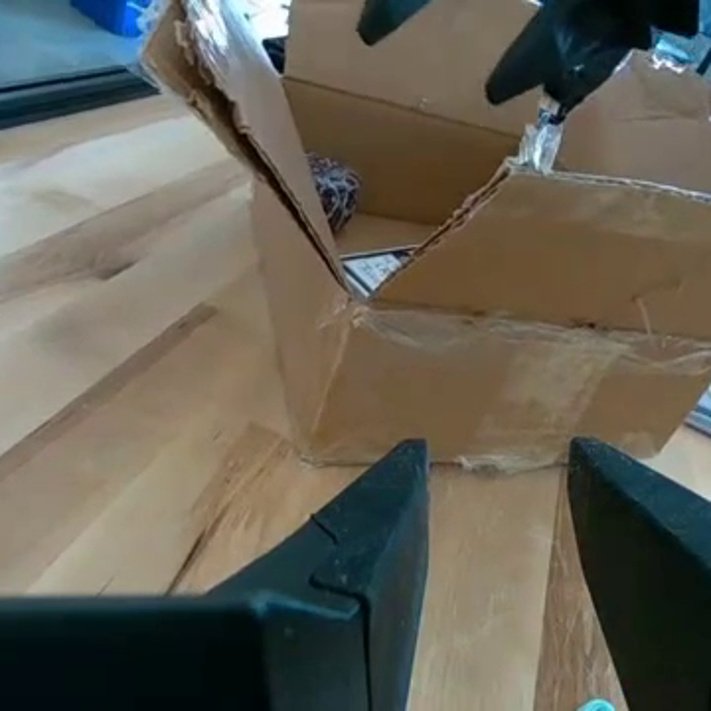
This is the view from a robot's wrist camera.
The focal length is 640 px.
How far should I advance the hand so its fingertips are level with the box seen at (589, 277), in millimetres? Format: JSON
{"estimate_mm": 131}
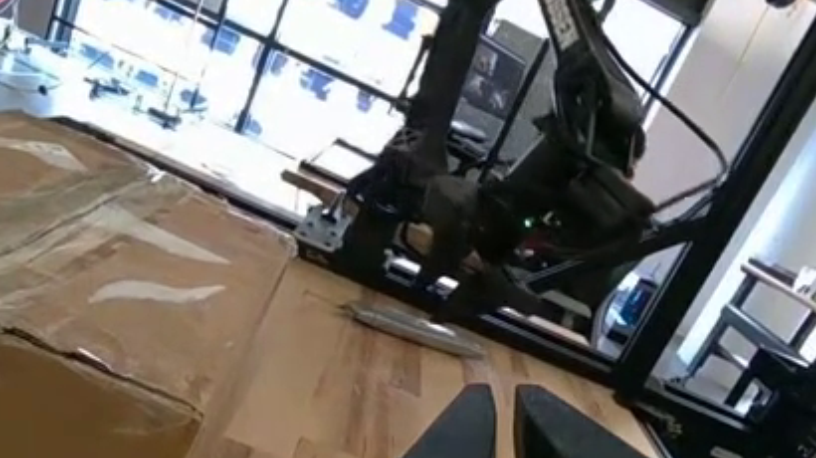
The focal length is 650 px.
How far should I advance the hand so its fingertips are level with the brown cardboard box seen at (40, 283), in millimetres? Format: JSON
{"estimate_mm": 169}
